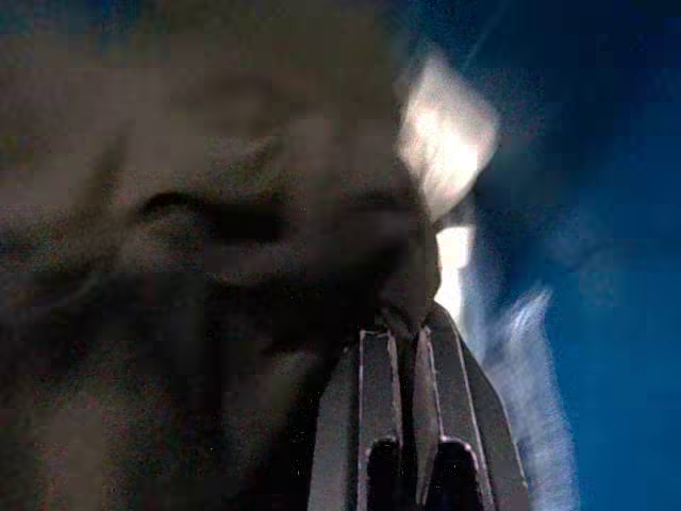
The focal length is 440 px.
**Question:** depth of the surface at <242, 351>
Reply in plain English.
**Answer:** 8.7 cm.

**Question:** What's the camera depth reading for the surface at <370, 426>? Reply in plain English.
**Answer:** 6.6 cm, roughly.

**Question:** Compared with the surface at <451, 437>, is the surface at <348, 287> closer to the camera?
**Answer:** no

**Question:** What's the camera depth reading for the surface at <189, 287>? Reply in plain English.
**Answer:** Its depth is about 8.3 cm.

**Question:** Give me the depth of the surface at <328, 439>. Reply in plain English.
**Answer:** Estimated at 6.5 cm.

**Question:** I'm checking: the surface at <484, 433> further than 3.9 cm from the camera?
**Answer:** yes

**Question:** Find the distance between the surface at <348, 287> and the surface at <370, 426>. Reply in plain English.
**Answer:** Approximately 2.8 cm.

